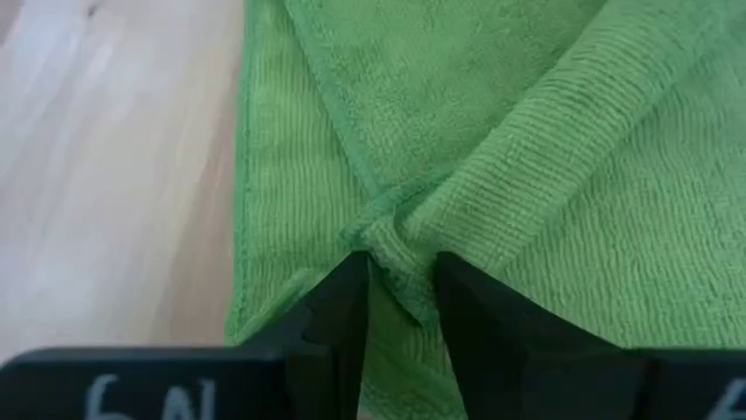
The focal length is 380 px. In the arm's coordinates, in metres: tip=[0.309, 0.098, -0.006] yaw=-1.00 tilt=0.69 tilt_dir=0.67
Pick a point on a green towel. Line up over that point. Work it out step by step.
Green towel: at (506, 132)
Going straight down, the gripper lands at: (408, 275)
Gap right in the image ≈ 0.029 m
Gap up in the image ≈ 0.038 m
Image right, in the arm's axes = (cos(yaw), sin(yaw)) = (cos(-1.00), sin(-1.00)) = (0.540, -0.841)
Image up, in the arm's axes = (-sin(yaw), cos(yaw)) = (0.841, 0.540)
Move = gap right * image right + gap up * image up = 0.029 * (0.540, -0.841) + 0.038 * (0.841, 0.540) = (0.048, -0.004) m
New position = tip + move = (0.309, 0.098) + (0.048, -0.004) = (0.357, 0.094) m
Distance to move = sqrt(0.048^2 + (-0.004)^2) = 0.048 m
Lined up before the move (within 0.02 m)? 0.048 >= 0.02, so no
